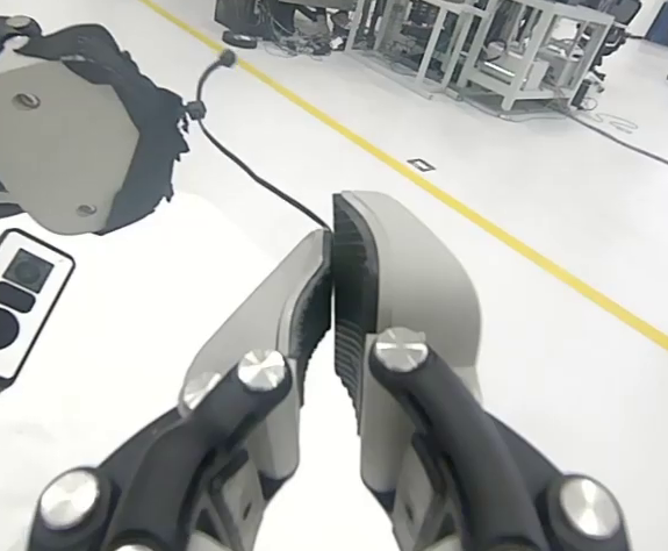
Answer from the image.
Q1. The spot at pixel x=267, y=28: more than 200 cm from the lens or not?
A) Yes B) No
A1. A

